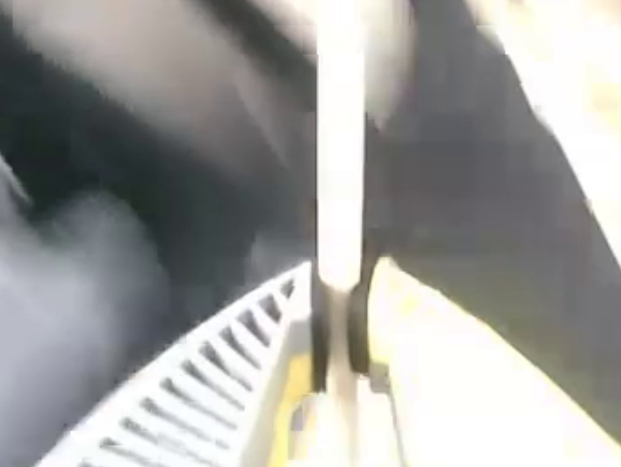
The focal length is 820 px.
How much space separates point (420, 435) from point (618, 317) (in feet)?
0.772

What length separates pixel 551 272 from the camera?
1.067 ft

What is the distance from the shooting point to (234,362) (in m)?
0.109

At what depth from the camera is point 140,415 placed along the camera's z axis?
99 millimetres

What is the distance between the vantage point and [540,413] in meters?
0.097

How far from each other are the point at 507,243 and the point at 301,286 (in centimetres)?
22.9

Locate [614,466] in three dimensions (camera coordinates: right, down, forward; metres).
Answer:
(0.033, 0.025, 0.088)

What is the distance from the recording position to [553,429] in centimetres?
9.4

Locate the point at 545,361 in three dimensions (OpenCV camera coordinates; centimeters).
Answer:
(9.2, 5.0, 31.6)

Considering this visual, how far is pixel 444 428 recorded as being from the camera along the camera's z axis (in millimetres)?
95

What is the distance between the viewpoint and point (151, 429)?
97mm

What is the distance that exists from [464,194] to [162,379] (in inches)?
10.56

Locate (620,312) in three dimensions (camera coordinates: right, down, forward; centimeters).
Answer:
(11.8, 3.0, 30.5)

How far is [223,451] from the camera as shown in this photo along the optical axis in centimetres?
9.4

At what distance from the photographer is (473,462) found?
0.295 ft
